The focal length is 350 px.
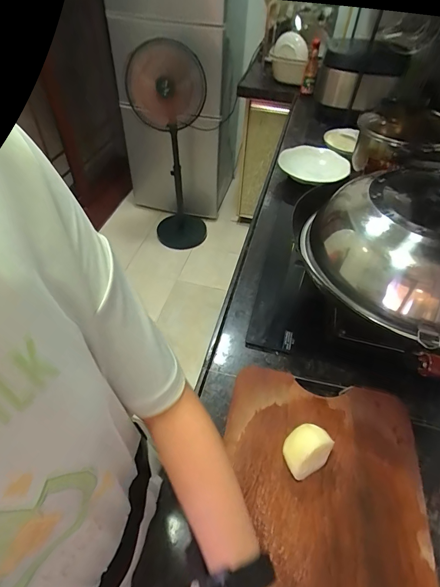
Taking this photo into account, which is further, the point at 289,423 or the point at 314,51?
the point at 314,51

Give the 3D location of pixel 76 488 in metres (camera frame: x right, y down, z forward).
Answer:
(-0.087, 0.118, 0.210)

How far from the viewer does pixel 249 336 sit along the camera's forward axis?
25.09 inches

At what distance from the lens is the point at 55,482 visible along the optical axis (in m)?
0.196

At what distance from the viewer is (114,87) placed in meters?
1.842

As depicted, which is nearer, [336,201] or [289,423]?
[289,423]

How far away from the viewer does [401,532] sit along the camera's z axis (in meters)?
0.436

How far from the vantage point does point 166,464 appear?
1.028 feet

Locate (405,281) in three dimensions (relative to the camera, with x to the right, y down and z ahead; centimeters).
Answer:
(26.3, -1.7, 49.0)

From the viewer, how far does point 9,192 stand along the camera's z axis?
7.36 inches

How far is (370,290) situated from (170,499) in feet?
1.299

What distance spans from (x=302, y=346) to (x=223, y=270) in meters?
1.057

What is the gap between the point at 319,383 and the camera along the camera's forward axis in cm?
57.2

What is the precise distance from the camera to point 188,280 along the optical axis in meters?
1.716

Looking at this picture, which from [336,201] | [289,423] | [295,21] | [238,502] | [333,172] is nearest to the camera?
[238,502]

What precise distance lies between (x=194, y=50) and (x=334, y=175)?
2.895 ft

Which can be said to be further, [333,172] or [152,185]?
[152,185]

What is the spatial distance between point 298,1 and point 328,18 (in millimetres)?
232

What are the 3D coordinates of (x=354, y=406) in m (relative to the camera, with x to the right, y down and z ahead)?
(0.210, 0.176, 0.542)

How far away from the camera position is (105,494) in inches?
10.07

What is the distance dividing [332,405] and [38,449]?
0.459 m

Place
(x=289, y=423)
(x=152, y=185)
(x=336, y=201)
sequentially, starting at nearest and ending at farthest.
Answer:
(x=289, y=423) < (x=336, y=201) < (x=152, y=185)

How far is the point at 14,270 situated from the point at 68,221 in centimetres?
5.3
